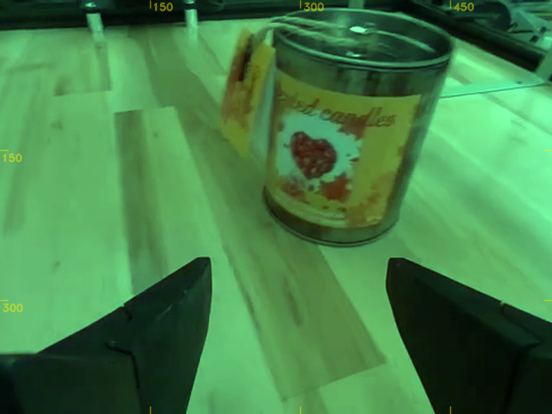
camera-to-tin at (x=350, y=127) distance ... 14.3 cm
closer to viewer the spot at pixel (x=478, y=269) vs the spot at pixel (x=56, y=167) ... the spot at pixel (x=478, y=269)
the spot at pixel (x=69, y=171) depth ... 21.6 cm
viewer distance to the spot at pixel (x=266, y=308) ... 15.4 cm
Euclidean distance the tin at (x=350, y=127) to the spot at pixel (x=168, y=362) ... 10.6 cm
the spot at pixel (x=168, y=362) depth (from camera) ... 7.1 cm
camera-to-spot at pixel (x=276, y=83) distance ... 15.3 cm
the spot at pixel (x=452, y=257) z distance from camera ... 18.2 cm
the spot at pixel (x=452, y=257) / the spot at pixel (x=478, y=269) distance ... 1.3 cm
